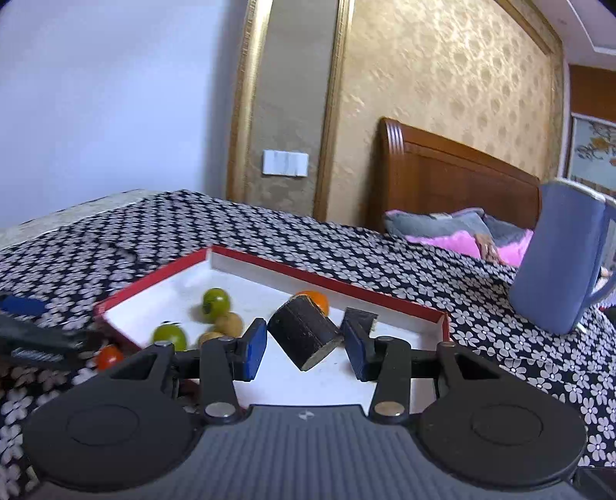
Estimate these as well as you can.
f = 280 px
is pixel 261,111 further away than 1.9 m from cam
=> nope
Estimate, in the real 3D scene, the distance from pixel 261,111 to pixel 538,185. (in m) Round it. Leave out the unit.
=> 2.2
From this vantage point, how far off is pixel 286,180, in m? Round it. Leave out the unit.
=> 1.1
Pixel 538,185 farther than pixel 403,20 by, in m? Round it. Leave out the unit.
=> 0.8
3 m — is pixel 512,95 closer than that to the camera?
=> yep
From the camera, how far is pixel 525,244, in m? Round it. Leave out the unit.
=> 1.2
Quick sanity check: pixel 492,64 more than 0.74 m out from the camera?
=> yep
